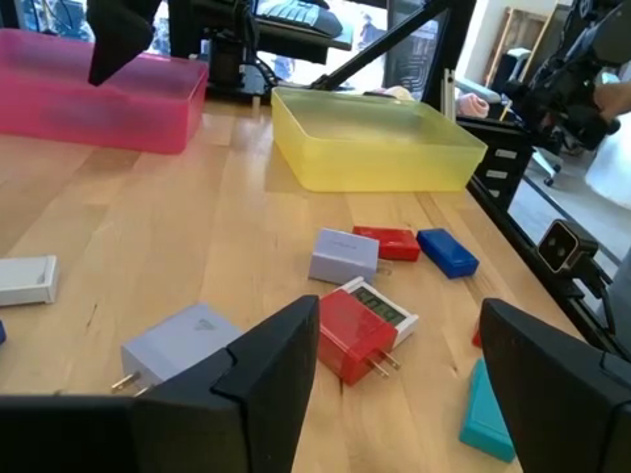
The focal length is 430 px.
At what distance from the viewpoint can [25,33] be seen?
601 millimetres

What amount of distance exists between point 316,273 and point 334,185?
17.2 cm

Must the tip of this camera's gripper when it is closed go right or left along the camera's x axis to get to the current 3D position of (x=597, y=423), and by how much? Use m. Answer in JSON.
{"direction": "right", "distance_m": 0.019}

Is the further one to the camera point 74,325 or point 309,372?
point 74,325

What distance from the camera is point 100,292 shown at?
32.0 centimetres

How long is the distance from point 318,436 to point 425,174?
1.230ft

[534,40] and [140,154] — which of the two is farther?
[534,40]

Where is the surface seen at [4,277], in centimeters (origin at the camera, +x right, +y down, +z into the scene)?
(-20.2, 2.7, 29.8)

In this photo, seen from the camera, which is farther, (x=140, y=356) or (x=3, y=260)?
(x=3, y=260)

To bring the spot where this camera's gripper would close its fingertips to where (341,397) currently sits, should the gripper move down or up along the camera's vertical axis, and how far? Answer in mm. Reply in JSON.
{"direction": "down", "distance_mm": 84}

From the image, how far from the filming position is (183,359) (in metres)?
0.25

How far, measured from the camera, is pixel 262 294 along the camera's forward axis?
34.4 cm

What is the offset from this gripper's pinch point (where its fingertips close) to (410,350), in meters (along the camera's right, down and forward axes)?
(0.051, 0.066, 0.208)

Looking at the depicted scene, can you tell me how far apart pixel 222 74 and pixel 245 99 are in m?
0.05

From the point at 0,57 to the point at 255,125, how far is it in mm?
317

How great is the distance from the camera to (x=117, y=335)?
0.29m

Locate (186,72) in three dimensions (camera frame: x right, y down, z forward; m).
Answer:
(-0.181, -0.231, 0.622)

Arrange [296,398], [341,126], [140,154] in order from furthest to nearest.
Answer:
[341,126]
[140,154]
[296,398]

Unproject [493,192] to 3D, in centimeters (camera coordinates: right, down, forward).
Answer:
(37.4, -9.3, 86.1)

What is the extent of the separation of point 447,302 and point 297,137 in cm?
25.8

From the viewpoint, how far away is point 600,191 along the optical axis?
3.14 meters

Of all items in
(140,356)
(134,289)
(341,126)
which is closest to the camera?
(140,356)

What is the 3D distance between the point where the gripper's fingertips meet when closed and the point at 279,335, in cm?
3.9

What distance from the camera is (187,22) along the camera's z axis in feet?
3.41

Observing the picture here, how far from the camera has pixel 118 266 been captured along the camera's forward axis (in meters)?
0.35

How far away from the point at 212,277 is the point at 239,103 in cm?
44.9

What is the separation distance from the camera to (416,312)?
354 mm
